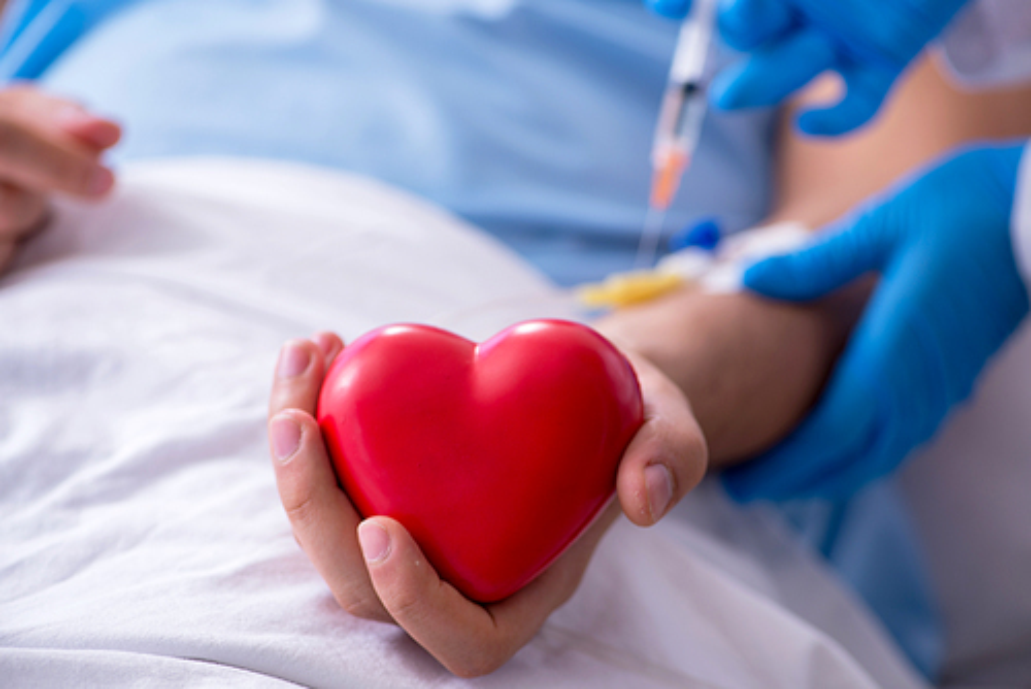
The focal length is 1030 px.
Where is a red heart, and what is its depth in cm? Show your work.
Pixel: (483, 440)
Endpoints: (322, 432), (623, 448)
Size in the image = √((623 − 322)² + (448 − 432)²) = 301 px
True size ≈ 8.3 cm
Depth = focal length × true size ÷ size in the image = 1030 × 8.3 ÷ 301 = 28.4 cm
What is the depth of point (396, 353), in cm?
29.0
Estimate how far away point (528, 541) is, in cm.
28.4
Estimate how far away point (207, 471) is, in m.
0.344
